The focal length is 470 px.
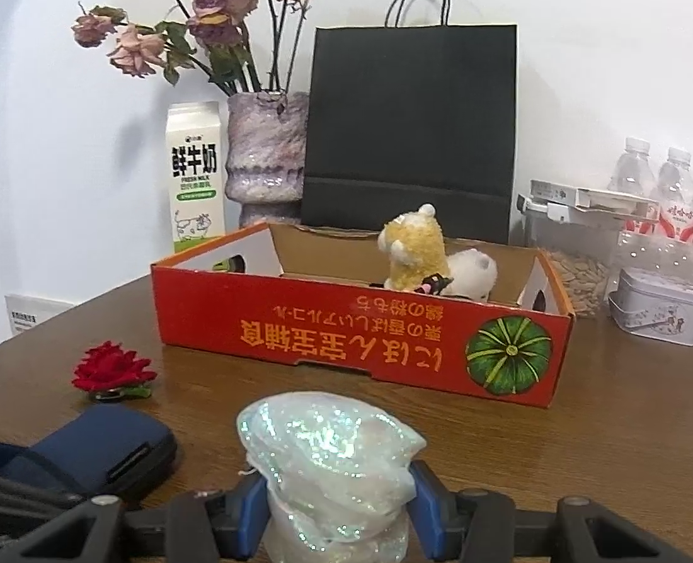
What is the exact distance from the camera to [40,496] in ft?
0.404

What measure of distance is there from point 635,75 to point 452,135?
289 mm

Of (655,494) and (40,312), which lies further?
(40,312)

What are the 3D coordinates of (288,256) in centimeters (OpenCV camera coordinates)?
(-7.1, -3.1, 57.6)

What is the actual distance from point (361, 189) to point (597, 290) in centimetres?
29.9

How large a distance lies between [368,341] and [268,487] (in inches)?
8.58

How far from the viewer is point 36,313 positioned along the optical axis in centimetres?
101.3

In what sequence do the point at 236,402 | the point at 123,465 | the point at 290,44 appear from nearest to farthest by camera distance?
1. the point at 123,465
2. the point at 236,402
3. the point at 290,44

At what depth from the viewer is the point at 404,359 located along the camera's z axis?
1.059ft

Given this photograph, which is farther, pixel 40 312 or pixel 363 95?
pixel 40 312

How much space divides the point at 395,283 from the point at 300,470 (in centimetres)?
34.8

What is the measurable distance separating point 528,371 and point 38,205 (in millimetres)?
1081

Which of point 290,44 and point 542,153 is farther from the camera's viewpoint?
point 290,44

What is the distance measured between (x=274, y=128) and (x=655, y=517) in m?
0.553

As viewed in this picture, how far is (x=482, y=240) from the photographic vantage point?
1.670ft

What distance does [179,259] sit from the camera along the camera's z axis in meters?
0.401

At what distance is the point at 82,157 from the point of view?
0.842m

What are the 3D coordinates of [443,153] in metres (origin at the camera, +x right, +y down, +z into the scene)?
(0.108, -0.146, 0.510)

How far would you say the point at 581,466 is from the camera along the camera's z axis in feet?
0.782

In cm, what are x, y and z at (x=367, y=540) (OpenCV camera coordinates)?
(0.6, 6.8, 11.0)

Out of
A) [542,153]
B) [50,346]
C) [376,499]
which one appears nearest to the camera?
[376,499]

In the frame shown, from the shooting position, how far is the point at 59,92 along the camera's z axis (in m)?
0.825

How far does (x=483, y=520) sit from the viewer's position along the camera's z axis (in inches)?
3.09
